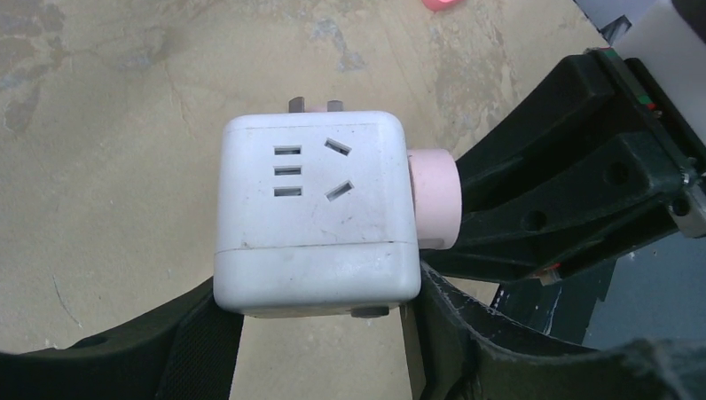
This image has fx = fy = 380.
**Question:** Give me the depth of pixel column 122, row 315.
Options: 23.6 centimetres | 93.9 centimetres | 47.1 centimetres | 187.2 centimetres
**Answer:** 23.6 centimetres

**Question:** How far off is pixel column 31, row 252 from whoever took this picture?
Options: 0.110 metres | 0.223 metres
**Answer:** 0.223 metres

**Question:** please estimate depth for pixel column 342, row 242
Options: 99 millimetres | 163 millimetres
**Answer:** 99 millimetres

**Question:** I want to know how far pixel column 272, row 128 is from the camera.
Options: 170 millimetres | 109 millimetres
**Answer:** 109 millimetres

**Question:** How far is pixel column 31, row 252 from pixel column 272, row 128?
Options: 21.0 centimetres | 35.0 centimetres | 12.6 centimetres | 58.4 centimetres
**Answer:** 21.0 centimetres

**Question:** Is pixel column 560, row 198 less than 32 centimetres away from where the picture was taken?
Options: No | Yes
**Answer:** Yes

